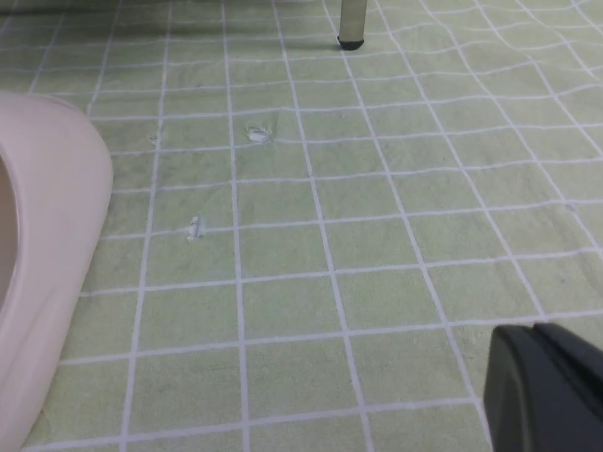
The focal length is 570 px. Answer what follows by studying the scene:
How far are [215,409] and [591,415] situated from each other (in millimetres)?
187

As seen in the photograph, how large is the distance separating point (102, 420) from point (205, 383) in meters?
0.044

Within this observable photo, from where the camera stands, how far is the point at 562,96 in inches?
17.07

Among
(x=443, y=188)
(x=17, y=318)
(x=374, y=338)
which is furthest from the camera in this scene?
(x=443, y=188)

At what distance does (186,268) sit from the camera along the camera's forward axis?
11.82 inches

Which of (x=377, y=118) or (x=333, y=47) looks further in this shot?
(x=333, y=47)

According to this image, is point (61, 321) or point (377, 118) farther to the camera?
point (377, 118)

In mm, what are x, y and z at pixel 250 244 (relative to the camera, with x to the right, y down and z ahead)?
(-28, 10, 315)

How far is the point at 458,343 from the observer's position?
0.270 m

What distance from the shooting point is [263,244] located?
1.033 feet

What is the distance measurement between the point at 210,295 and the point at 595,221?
223mm

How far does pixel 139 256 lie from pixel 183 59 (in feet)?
0.728

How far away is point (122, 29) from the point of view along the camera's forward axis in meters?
0.504

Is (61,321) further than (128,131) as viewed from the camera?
No

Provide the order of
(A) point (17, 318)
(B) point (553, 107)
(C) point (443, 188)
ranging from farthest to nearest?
(B) point (553, 107) > (C) point (443, 188) > (A) point (17, 318)

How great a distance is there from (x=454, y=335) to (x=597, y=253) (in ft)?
0.340

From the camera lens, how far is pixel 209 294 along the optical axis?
28.8cm

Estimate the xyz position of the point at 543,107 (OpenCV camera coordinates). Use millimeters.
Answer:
(177, -86, 422)

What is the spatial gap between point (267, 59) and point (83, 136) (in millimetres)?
198

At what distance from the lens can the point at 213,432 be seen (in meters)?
0.234

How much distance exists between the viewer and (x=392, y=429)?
9.34 inches

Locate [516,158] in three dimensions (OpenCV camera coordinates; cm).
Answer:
(14.0, -4.4, 37.7)

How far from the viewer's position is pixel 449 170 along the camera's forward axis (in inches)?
14.46
